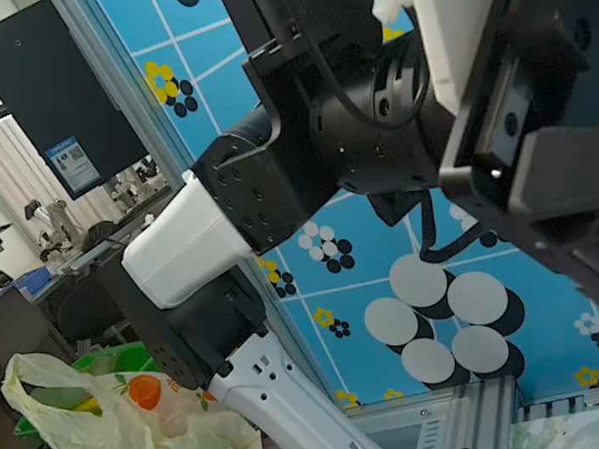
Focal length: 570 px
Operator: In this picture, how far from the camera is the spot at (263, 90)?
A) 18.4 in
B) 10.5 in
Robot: B
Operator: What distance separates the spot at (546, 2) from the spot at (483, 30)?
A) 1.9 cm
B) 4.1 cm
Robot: A
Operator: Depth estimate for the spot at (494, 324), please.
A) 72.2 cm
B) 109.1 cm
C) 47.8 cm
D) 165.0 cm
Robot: A
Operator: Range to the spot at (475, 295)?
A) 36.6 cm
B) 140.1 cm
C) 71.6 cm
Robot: C
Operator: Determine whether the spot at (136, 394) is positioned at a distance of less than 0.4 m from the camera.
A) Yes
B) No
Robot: B
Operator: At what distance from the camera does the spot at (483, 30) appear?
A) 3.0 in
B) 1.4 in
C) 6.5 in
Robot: C
